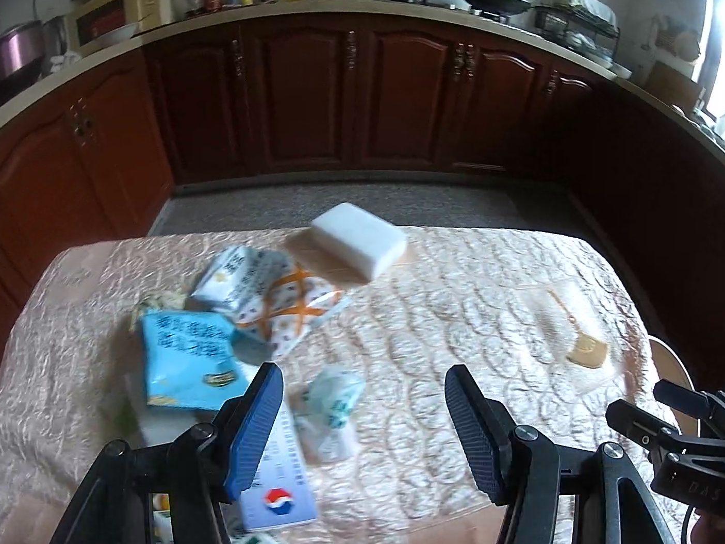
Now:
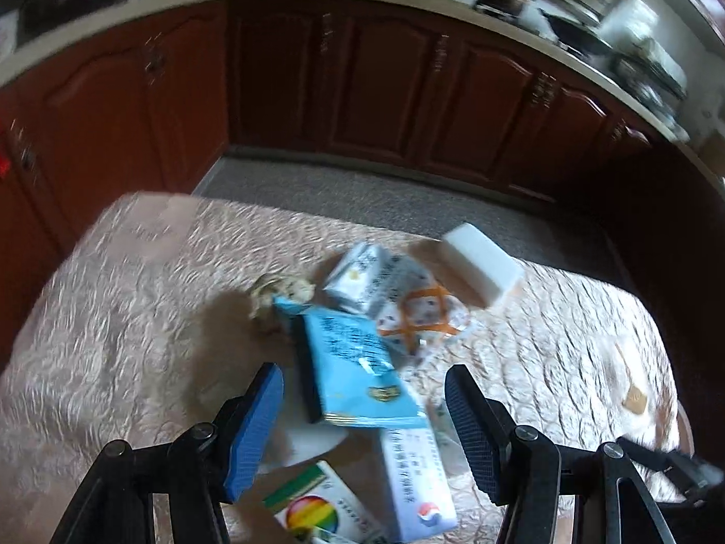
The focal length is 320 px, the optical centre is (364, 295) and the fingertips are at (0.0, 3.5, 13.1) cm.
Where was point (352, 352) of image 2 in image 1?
[190, 344]
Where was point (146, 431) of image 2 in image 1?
[73, 440]
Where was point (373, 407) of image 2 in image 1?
[205, 391]
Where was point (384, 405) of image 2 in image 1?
[218, 389]
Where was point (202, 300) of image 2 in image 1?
[110, 327]
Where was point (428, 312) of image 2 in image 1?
[288, 297]
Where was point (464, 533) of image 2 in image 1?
[350, 527]
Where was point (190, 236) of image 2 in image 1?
[102, 275]
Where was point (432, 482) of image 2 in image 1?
[284, 468]
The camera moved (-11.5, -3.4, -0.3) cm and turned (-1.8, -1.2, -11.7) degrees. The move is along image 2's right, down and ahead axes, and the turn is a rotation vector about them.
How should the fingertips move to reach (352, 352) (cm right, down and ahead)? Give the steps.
Same point in image 1: (190, 344)
Lens distortion: too large to triangulate
Estimated depth ≈ 20.3 cm
Right of the camera = (x - centre x) * depth / focal length = (352 - 364) * 20.3 / 320 = -0.8 cm
Down from the camera = (y - centre y) * depth / focal length = (352 - 295) * 20.3 / 320 = 3.6 cm
From the fingertips = (right, down, depth) - fingertips = (-0.8, 3.6, 20.3) - (0.0, 3.5, 13.1) = (-0.8, 0.1, 7.2) cm
Between the fingers? no
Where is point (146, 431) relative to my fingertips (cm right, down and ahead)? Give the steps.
Same point in image 1: (73, 440)
Lens distortion: too large to triangulate
Estimated depth ≈ 18.8 cm
Right of the camera ≈ -16.8 cm
Down from the camera ≈ 10.5 cm
From the fingertips = (right, down, depth) - fingertips = (-16.8, 10.5, 18.8) - (0.0, 3.5, 13.1) = (-16.8, 7.0, 5.7) cm
Between the fingers? no
